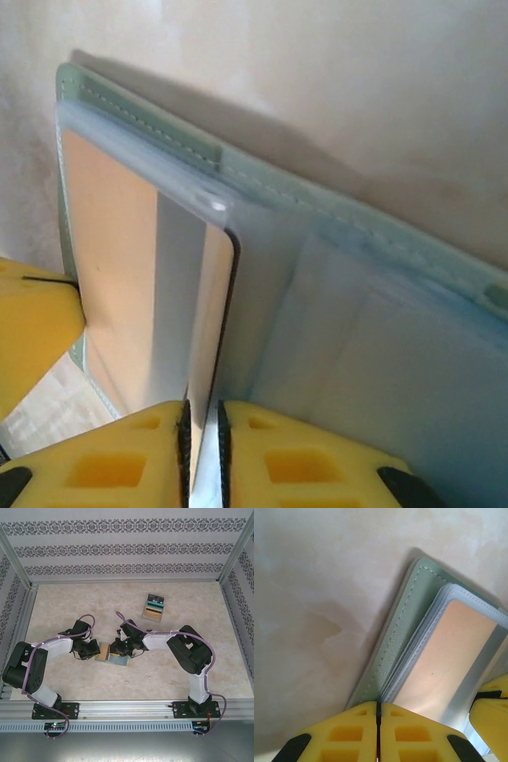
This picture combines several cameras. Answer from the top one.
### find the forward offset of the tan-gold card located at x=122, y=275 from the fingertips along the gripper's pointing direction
About 1.0in

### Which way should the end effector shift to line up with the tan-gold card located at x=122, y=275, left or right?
Left

